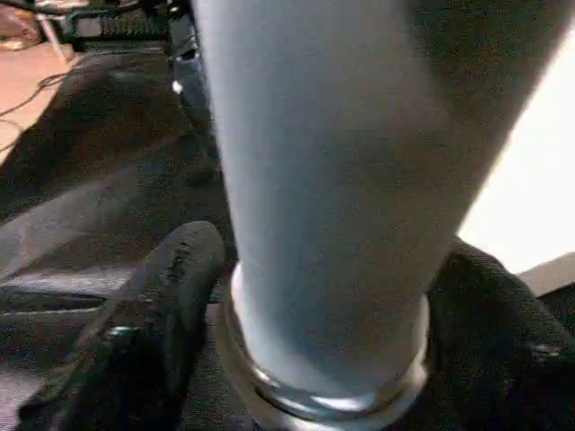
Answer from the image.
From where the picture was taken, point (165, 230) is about 0.194 m away.
